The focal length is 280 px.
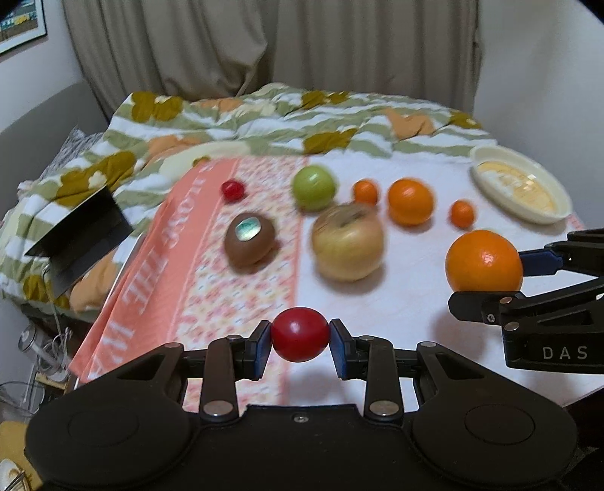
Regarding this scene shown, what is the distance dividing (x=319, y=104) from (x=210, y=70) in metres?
0.603

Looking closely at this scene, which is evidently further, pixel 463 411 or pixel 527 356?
pixel 527 356

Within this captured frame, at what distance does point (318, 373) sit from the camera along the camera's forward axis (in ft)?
0.701

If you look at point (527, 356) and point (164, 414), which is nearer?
point (164, 414)

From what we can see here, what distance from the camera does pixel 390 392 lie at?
0.224ft

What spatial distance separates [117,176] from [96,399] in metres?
1.013

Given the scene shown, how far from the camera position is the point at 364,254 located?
233 millimetres

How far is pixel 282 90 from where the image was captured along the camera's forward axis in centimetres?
115.4

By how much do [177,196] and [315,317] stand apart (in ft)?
1.016

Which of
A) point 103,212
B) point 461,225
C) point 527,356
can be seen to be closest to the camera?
point 527,356

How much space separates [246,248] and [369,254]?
115mm

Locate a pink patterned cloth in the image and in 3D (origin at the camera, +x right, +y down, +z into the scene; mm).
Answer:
[181,272], at (-134, 10, 291)

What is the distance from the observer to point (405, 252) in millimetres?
292

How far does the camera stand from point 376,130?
0.804 metres

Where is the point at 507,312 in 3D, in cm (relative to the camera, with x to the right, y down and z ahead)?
(9.6, 2.3, 10.6)

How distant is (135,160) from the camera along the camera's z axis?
82.3 cm

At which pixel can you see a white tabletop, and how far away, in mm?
(396, 302), 253 mm

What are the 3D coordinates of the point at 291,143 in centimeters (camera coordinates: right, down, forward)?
(-3.7, -37.1, 82.0)

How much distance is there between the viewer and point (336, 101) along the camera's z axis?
111.2cm

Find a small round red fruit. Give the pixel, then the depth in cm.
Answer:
(299, 334), 13.8 cm
